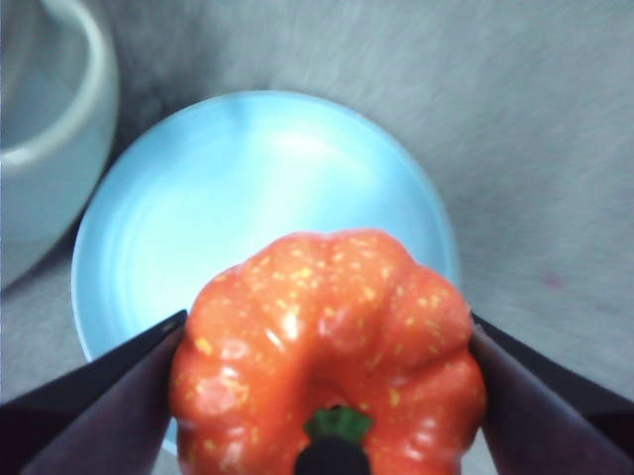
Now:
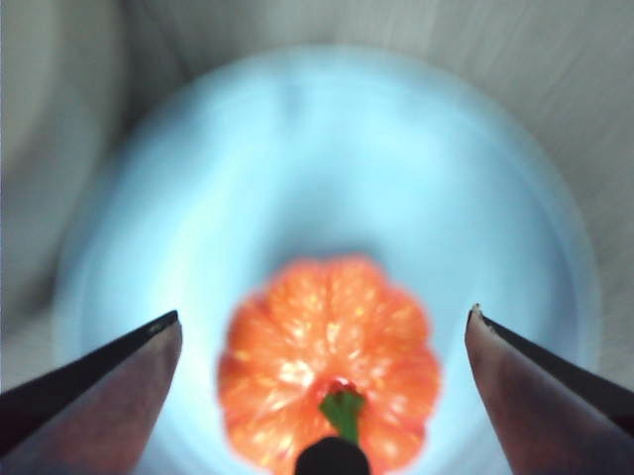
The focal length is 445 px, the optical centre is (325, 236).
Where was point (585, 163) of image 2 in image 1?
[446, 165]
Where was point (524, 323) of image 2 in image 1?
hidden
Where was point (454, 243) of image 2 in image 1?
[358, 221]
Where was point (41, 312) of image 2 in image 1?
[57, 281]
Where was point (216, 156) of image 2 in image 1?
[188, 164]
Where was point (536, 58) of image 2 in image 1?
[409, 96]
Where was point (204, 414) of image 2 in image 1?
hidden
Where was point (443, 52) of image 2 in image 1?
[345, 93]
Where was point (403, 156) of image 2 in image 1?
[320, 162]
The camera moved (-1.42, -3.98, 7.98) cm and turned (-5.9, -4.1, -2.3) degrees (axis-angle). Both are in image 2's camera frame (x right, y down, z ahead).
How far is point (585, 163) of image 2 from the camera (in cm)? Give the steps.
Same point in image 1: (446, 165)
Lens distortion: small
Corrected for the turn = (446, 165) rotated by (5.9, 4.1, 2.3) degrees = (488, 121)
Disparity in x = 488 − 585 = -97 px
Pixels from centre = 488 − 325 = 163 px
Depth = (focal length × move right − pixels from centre × move ahead) ÷ disparity = (445 × (-1.42) − 163 × 7.98) ÷ (-97) = (-631.9 − 1300.74) ÷ (-97) = -1932.64 ÷ (-97) = 19.9 cm
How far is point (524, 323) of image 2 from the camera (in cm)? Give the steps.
Same point in image 1: hidden, so can't triangulate
Estimated depth ≈ 19.3 cm
